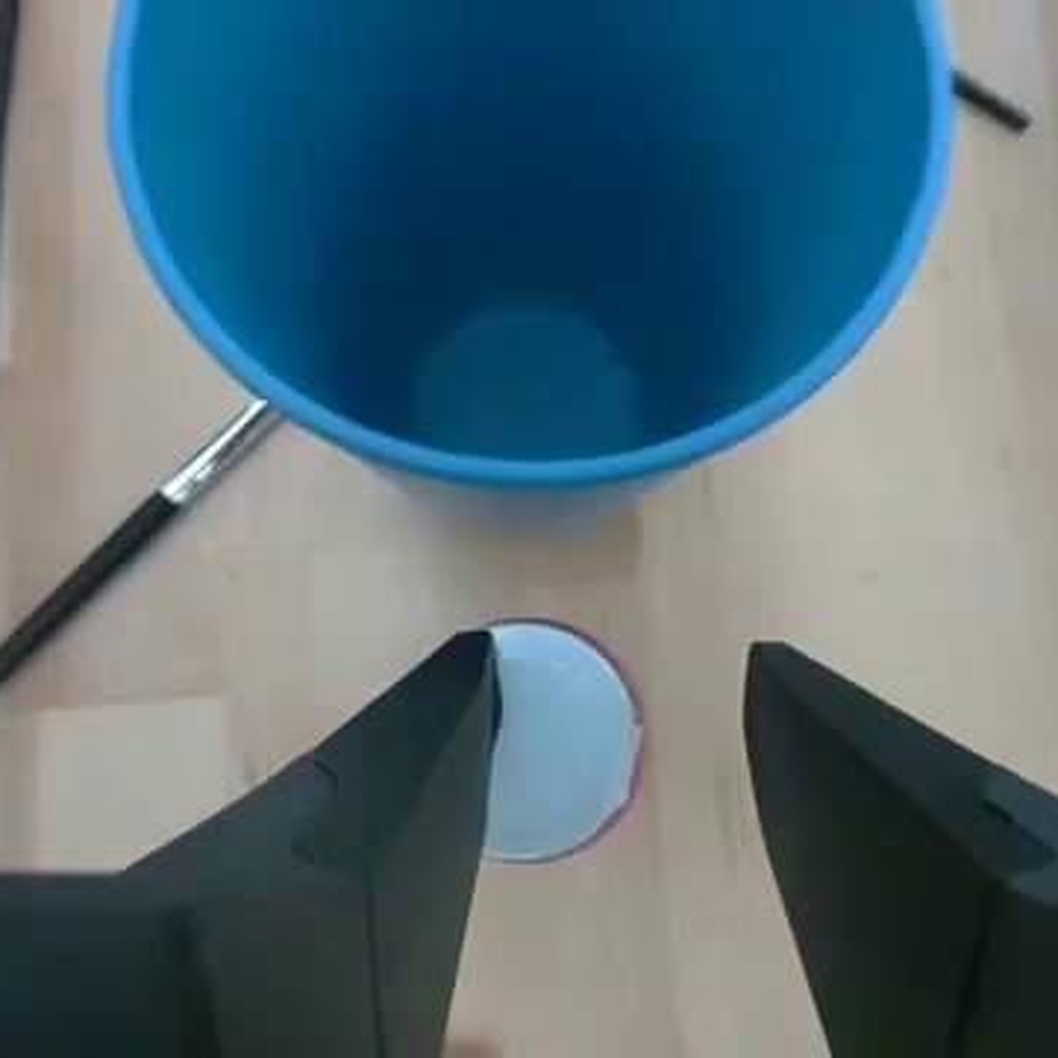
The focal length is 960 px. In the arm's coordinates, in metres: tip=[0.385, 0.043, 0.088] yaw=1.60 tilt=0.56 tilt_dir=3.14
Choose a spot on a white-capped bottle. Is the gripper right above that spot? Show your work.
White-capped bottle: pixel (545, 733)
Spot straight below the gripper: (631, 697)
Gap right in the picture ~ -0.010 m
Gap up in the picture ~ -0.005 m
Picture right, in the arm's axes = (cos(yaw), sin(yaw)) = (cos(1.60), sin(1.60)) = (-0.029, 1.000)
Picture up, in the arm's axes = (-sin(yaw), cos(yaw)) = (-1.000, -0.029)
Move = gap right * picture right + gap up * picture up = -0.010 * (-0.029, 1.000) + (-0.005) * (-1.000, -0.029) = (0.005, -0.010) m
Target = tip + move = (0.385, 0.043) + (0.005, -0.010) = (0.390, 0.033) m
Length of the move = sqrt(0.005**2 + (-0.010)**2) = 0.011 m
Lined up (within 0.02 m)? 0.011 < 0.02, so yes
